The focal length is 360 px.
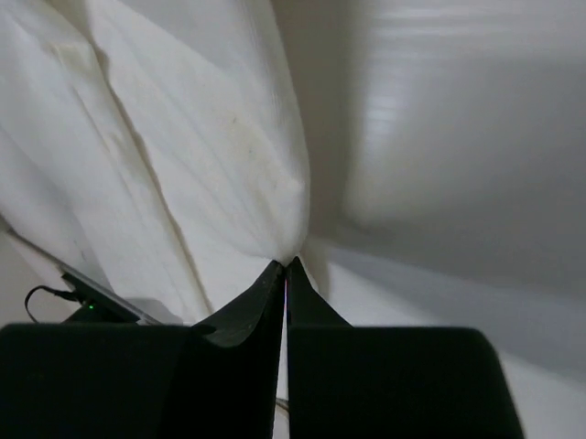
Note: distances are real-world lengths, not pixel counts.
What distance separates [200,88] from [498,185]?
11.0 centimetres

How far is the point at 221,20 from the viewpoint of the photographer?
0.113 m

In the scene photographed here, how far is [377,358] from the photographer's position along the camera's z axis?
0.106ft

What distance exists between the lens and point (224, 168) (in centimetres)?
15.7

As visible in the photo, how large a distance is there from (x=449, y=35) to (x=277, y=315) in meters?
0.091

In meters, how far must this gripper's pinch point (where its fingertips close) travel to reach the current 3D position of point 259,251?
0.033

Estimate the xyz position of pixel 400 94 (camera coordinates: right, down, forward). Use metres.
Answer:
(0.026, -0.033, 0.095)

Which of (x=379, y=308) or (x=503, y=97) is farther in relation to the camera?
(x=379, y=308)

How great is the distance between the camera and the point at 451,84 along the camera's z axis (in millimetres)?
87

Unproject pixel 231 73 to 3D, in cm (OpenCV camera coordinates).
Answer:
(-2.4, -5.0, 12.5)

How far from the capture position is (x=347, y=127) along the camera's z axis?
0.111 m

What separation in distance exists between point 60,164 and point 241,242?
195 millimetres

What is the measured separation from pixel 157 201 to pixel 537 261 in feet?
0.645

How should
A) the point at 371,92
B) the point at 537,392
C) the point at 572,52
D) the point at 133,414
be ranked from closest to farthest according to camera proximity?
the point at 133,414 → the point at 572,52 → the point at 371,92 → the point at 537,392

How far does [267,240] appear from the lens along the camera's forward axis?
166 millimetres

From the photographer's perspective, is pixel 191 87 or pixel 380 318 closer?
pixel 191 87

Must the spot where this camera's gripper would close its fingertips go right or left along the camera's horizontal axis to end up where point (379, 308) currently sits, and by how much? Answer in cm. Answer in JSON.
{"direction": "right", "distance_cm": 4.1}

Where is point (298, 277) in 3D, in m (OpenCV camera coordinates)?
(-0.001, 0.020, 0.118)

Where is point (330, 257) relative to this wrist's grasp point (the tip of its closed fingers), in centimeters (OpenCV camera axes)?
(1.9, -0.1, 0.7)

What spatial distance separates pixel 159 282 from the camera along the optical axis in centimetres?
31.1

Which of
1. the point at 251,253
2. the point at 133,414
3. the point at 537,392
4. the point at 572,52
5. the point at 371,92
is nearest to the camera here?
the point at 133,414

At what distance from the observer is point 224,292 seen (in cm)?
24.1

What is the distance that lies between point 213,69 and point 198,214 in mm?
90

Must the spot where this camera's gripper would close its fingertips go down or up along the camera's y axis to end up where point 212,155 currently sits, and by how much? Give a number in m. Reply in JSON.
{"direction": "up", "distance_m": 0.046}

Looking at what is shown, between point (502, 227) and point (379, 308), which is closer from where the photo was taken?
point (502, 227)

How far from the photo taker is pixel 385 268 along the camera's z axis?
141 millimetres

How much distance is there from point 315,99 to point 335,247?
0.064m
